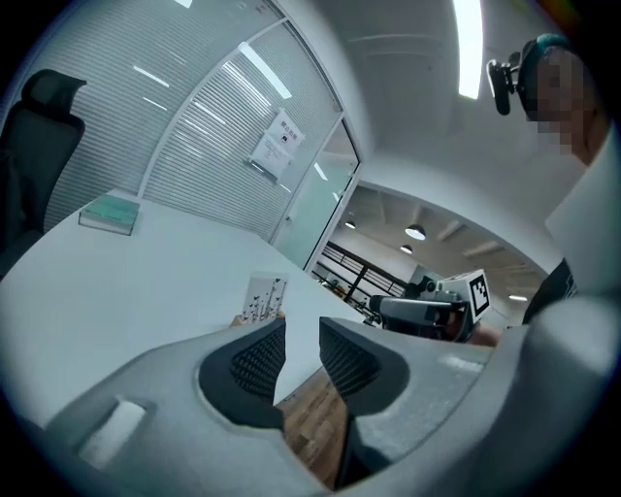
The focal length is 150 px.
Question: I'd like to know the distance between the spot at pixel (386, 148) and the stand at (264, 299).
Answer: 294.9 centimetres

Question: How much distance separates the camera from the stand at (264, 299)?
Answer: 24.9 centimetres

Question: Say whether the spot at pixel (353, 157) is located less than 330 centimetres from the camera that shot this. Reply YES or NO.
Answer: YES

